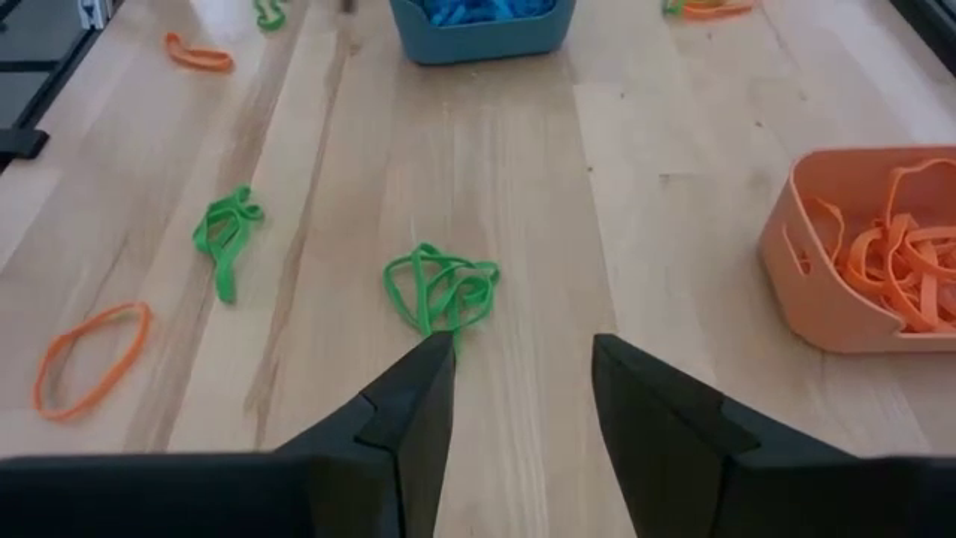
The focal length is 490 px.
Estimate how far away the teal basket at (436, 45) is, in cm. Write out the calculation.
Physical size ≈ 13.3 cm
Opposite edges: (399, 32), (566, 32)
Size in the image = 566 - 399 = 167 px
Distance from the camera = focal length * physical size / size in the image = 490 * 13.3 / 167 = 39.0 cm
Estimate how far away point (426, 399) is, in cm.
7.5
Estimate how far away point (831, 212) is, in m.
0.27
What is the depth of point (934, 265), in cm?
25.1
